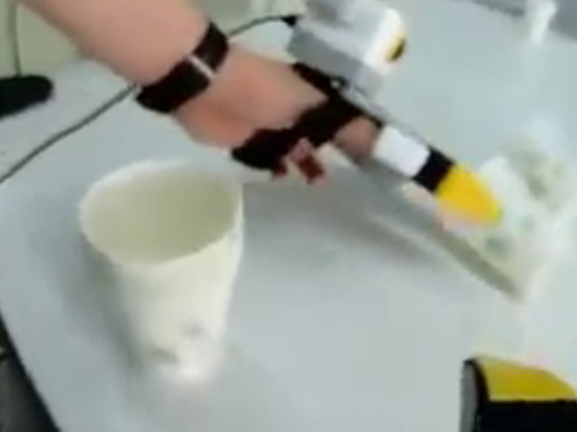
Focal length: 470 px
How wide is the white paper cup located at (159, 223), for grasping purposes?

5.4 cm.

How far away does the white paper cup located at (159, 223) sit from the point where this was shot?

23.6 cm.

